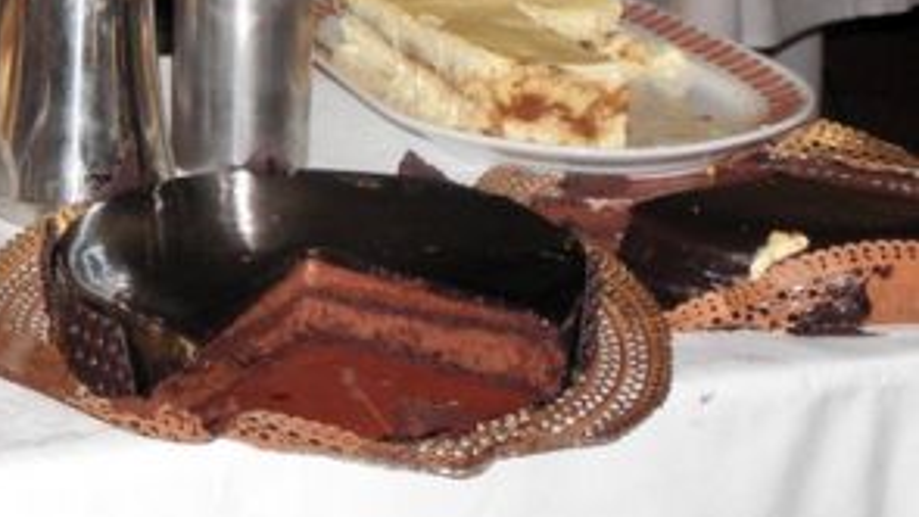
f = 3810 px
Depth order question: does the lace doily at pixel [528, 431] come after pixel [599, 104] going away from the camera? (Y/N)
N

What's the camera depth reading for the chocolate cake at pixel [319, 303]? [centimetres] No need to be exact.
179

Of the two, pixel [908, 465] and pixel [406, 29], which one is farther back?
pixel [406, 29]

Is pixel [82, 7] less than 400 cm from the camera? (Y/N)
Y

Q: distance between the chocolate cake at pixel [319, 303] and the lace doily at pixel [528, 431]? [centimetres] No need to be exact.
12

